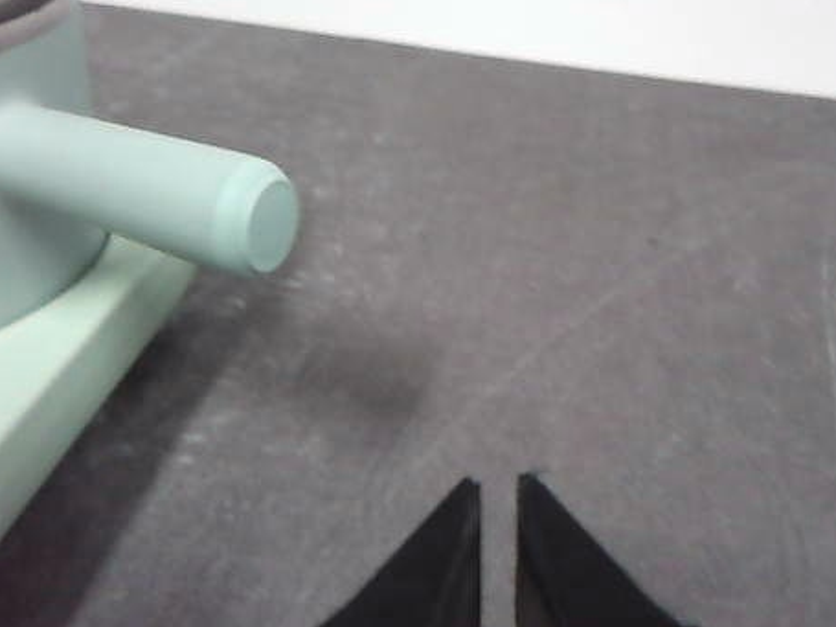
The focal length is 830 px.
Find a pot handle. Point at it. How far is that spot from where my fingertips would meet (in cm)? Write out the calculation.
Where the fingertips would meet: pixel (502, 505), depth ≈ 12.3 cm
Pot handle: pixel (214, 206), depth ≈ 20.4 cm
Forward = object depth - fingertip depth = 20.4 - 12.3 = 8.1 cm
Right of the fingertips ≈ -7.0 cm
Down from the fingertips ≈ -5.4 cm
Straight-line distance = √(forward² + right² + down²) = √(8.1² + (-7.0)² + (-5.4)²) = 12.0 cm
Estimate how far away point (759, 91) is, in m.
0.706
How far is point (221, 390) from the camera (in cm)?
32.2
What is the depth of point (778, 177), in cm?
55.7
